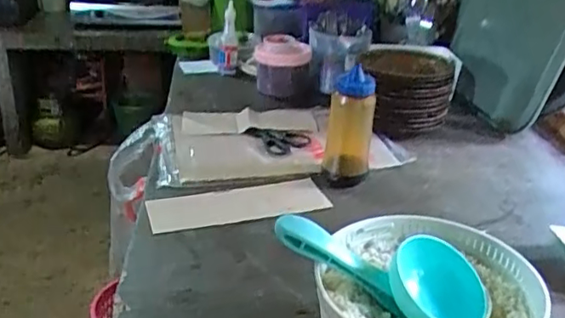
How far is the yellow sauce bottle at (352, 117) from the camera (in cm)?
88.2
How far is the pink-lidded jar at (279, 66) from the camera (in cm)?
127.2
